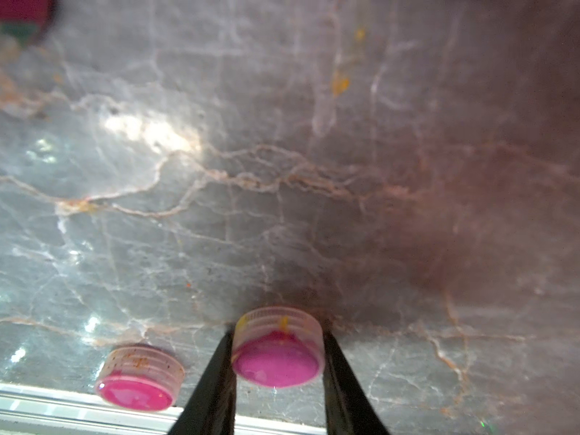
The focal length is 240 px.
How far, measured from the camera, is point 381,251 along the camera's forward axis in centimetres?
7.1

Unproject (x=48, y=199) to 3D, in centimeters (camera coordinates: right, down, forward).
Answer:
(-6.2, -0.4, 6.0)

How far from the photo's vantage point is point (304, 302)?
8.4 cm

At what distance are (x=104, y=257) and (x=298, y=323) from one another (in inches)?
2.51

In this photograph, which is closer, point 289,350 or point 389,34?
point 389,34

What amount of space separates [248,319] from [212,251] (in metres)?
0.03

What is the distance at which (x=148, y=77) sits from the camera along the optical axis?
0.04 meters

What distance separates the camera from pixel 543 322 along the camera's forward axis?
0.09 meters

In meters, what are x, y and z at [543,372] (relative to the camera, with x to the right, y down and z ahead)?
(0.109, 0.063, 0.112)

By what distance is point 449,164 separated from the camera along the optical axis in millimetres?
56

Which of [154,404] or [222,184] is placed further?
[154,404]

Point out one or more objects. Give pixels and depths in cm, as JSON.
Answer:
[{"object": "pink lid", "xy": [278, 347], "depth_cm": 8.0}]

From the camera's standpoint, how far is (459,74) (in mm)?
46

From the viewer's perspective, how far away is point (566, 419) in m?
0.14

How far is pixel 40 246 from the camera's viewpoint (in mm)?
69

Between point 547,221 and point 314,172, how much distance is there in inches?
2.43

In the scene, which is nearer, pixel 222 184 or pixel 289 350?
pixel 222 184

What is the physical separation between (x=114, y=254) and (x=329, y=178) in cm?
6.6
